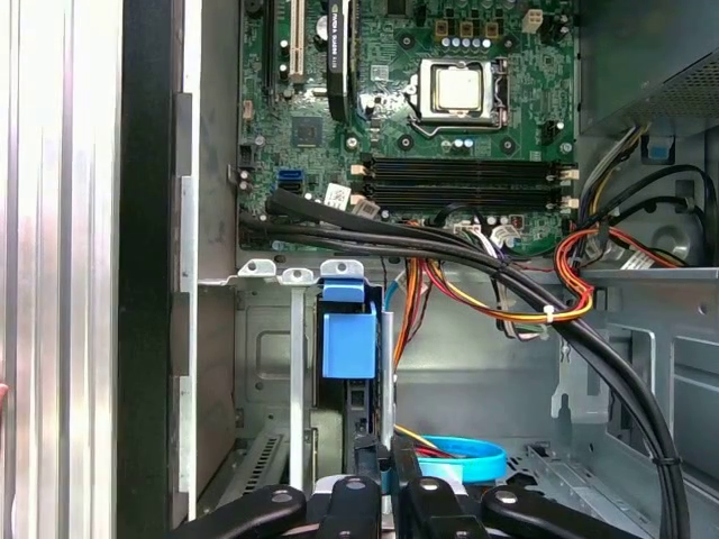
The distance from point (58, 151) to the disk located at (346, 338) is 30 centimeters.
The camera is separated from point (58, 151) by 33 centimeters.
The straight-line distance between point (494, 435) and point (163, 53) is 32 centimeters.
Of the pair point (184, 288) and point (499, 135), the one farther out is point (499, 135).
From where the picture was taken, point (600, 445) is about 29 centimeters away.
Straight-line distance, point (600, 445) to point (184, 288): 28 centimeters.
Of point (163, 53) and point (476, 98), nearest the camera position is point (163, 53).
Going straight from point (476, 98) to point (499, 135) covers 3 centimeters.
